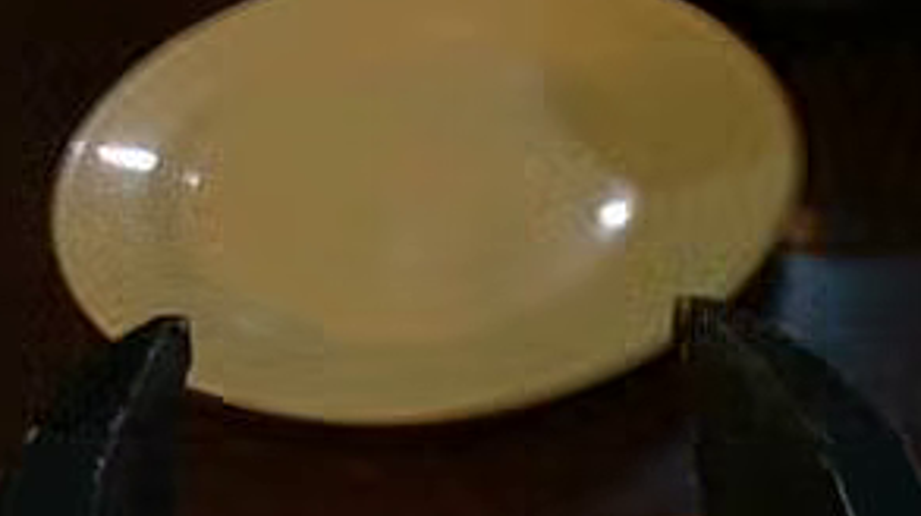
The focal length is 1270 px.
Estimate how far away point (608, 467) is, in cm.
29.0
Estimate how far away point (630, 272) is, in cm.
32.8
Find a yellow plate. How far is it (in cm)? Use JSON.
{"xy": [432, 190], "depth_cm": 37.4}
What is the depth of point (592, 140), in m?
0.378
